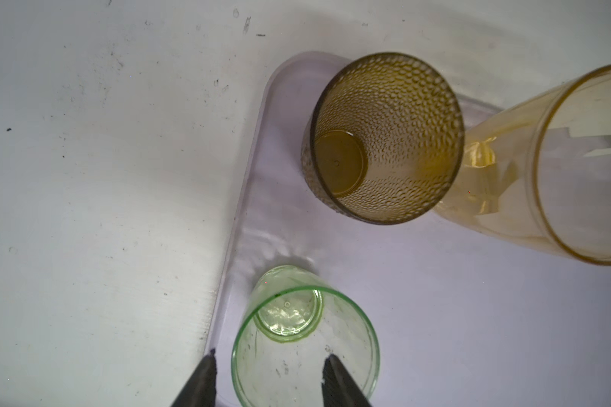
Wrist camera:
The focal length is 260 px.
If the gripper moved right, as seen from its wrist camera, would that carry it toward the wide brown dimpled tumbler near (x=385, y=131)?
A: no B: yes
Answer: B: yes
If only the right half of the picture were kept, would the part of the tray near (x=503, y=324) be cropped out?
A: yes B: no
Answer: B: no
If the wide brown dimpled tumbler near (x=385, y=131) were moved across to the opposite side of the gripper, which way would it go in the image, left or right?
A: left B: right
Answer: A: left
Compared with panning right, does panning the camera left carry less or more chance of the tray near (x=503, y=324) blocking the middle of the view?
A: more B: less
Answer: B: less
